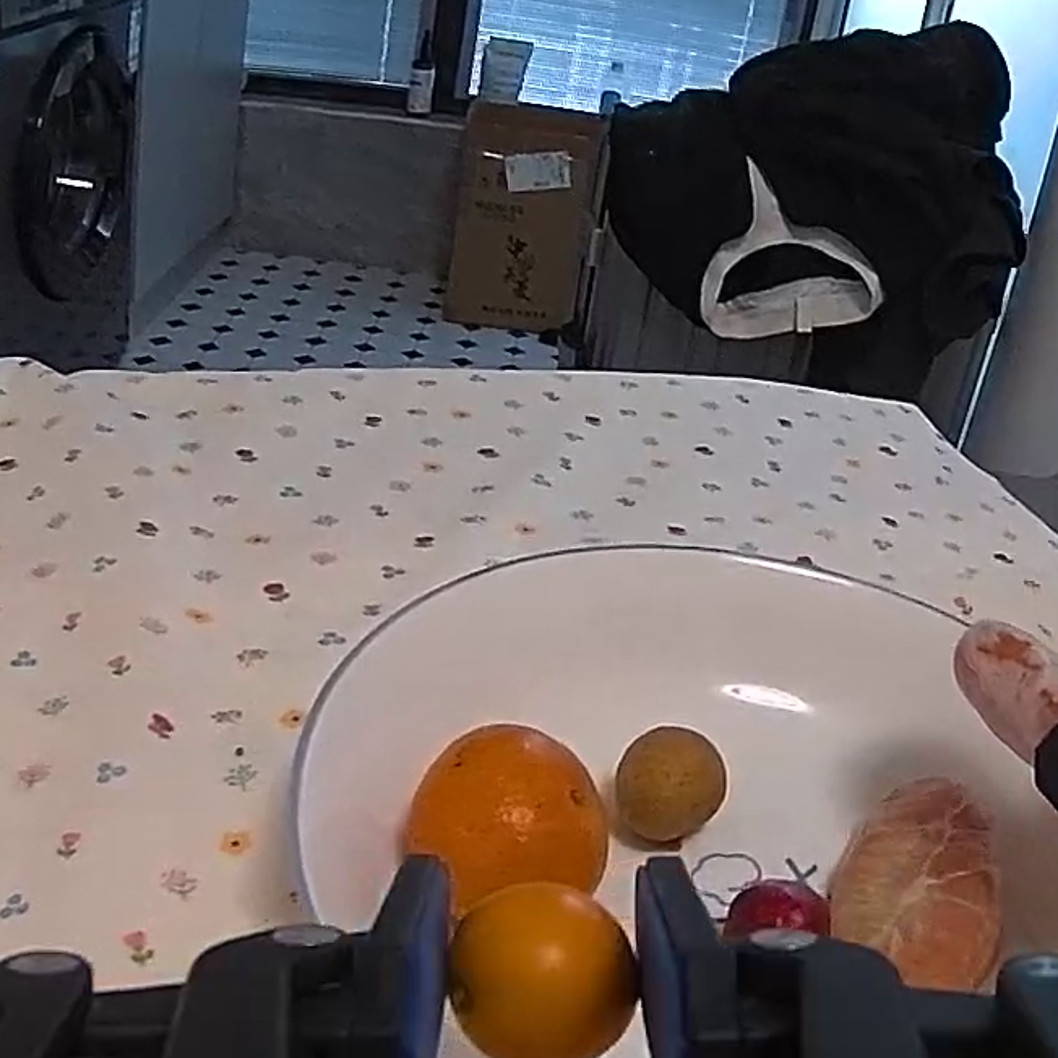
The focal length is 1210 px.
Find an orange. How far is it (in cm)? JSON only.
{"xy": [502, 807], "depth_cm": 23.1}
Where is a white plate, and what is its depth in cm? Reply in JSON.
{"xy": [826, 696], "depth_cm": 31.4}
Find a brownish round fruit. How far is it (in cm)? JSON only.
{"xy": [674, 771], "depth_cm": 26.7}
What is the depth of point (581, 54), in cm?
255.7
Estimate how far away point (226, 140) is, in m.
2.455
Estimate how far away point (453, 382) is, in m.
0.487
